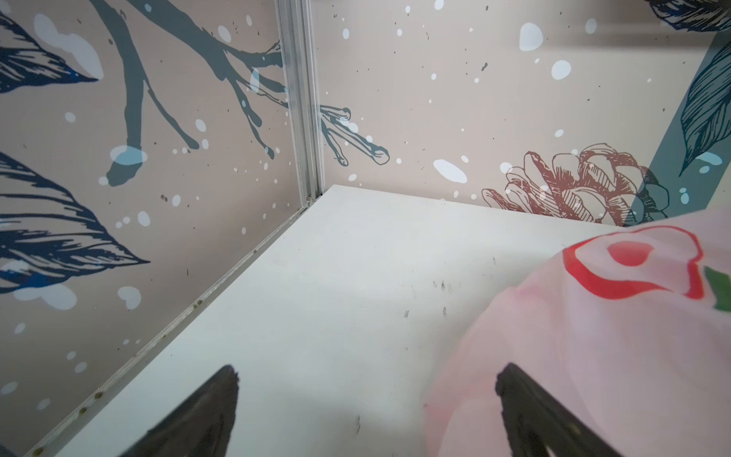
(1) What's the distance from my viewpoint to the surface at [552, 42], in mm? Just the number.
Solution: 361
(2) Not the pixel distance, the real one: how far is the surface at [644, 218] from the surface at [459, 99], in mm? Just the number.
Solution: 341
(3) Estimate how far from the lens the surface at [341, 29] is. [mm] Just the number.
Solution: 429
